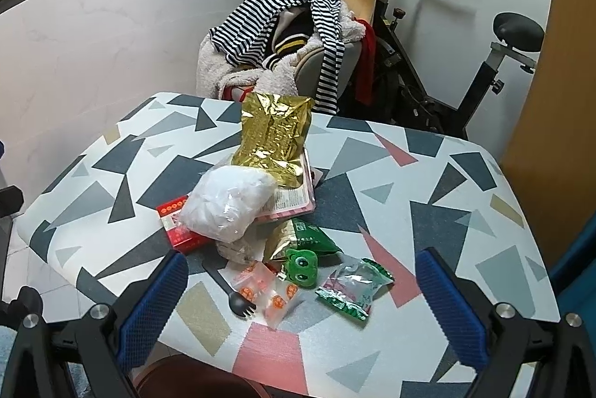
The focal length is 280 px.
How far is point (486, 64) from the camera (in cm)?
77.0
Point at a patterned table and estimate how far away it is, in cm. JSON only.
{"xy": [440, 210], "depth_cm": 43.5}
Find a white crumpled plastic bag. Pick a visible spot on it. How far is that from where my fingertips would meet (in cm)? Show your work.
Where the fingertips would meet: pixel (305, 252), depth ~ 12.9 cm
White crumpled plastic bag: pixel (225, 203), depth ~ 31.7 cm
Ahead = object depth - fingertip depth = 31.7 - 12.9 = 18.8 cm
Right of the fingertips ~ -8.9 cm
Down from the fingertips ~ -0.3 cm
Straight-line distance = sqrt(ahead**2 + right**2 + down**2) = sqrt(18.8**2 + (-8.9)**2 + (-0.3)**2) = 20.8 cm
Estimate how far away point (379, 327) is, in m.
0.284
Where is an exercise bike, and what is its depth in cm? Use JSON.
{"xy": [481, 87], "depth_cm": 81.9}
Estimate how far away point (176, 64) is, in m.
1.120
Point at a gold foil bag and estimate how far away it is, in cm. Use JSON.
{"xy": [274, 140], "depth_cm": 39.4}
